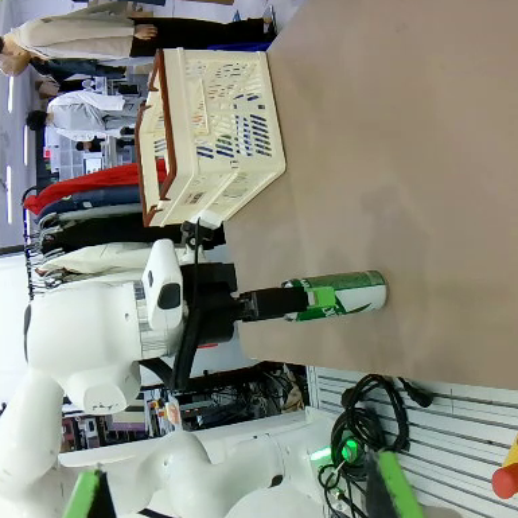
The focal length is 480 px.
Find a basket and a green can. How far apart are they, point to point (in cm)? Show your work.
Basket: at (206, 119), depth: about 77.3 cm
Green can: at (341, 293), depth: about 57.1 cm
Difference across the image: about 36.6 cm
Depth difference = 77.3 - 57.1 = 20.2 cm
Distance = sqrt(difference across the image^2 + depth difference^2) = sqrt(36.6^2 + 20.2^2) = 41.8 cm
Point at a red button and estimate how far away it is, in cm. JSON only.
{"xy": [511, 478], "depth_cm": 47.5}
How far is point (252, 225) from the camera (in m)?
1.017
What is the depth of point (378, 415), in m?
0.912
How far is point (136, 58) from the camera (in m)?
2.502
